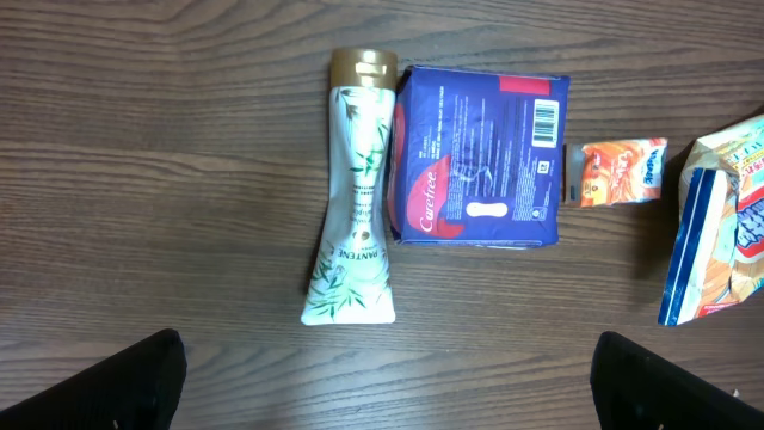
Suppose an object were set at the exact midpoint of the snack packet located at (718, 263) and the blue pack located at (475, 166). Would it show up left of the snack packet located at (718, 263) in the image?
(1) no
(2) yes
(2) yes

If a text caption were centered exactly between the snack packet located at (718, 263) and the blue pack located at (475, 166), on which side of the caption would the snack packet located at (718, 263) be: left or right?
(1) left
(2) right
(2) right

